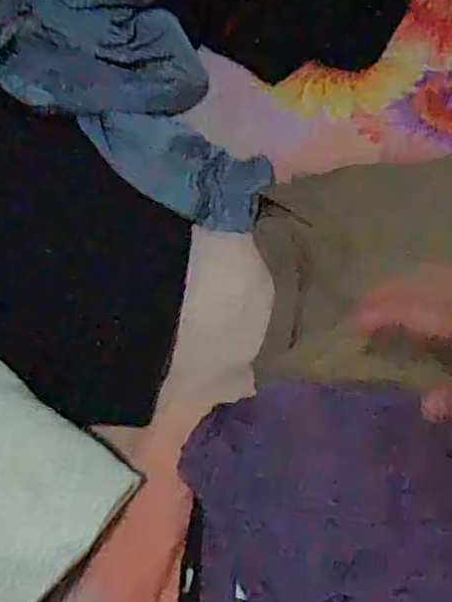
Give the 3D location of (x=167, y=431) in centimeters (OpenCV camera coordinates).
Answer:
(-4.6, 10.5, 54.5)

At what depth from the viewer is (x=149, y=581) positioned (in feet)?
1.65

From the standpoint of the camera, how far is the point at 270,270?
1.856 feet

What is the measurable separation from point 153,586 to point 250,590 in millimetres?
78

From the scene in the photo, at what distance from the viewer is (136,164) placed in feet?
2.03

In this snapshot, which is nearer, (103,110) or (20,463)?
(20,463)

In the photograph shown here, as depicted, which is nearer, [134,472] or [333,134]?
[134,472]

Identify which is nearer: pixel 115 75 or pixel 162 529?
pixel 162 529

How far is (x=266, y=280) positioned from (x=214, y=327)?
61 millimetres

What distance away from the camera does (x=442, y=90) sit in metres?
0.62

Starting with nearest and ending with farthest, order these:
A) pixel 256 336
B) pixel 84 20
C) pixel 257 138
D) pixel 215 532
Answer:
pixel 215 532
pixel 256 336
pixel 257 138
pixel 84 20

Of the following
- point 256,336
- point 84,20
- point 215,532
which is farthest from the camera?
point 84,20

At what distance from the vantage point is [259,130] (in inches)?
24.55

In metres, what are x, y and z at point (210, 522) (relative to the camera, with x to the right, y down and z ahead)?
(-0.010, 0.161, 0.493)

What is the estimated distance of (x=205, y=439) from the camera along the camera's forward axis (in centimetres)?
51.4

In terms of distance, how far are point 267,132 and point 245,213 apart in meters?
0.09

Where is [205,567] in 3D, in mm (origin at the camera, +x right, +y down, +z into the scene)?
(-13, 187, 481)

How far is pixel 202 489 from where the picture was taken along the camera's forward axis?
1.654 ft

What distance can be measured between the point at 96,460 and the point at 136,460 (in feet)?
0.11

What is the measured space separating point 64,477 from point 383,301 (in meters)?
0.28

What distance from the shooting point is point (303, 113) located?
638 millimetres

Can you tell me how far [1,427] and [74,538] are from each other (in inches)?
3.98

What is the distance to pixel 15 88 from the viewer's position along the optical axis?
665 mm
